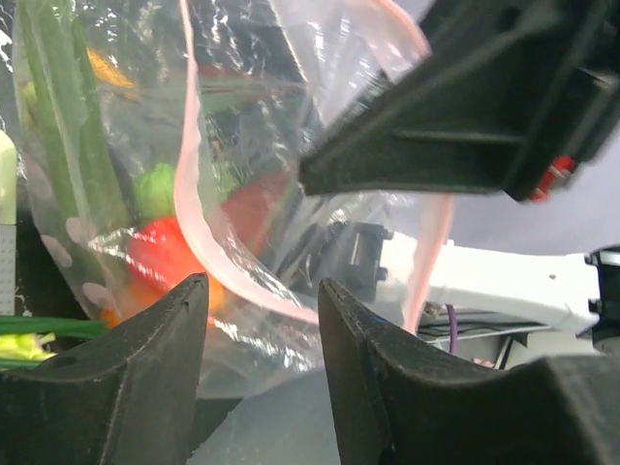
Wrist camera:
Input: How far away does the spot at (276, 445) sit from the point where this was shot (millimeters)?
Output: 488mm
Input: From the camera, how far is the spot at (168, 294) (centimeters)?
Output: 11.9cm
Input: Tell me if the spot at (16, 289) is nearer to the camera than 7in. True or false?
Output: false
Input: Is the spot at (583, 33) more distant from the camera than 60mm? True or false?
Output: true
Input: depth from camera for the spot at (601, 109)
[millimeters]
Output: 148mm
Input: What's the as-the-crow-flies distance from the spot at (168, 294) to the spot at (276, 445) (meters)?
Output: 0.436m
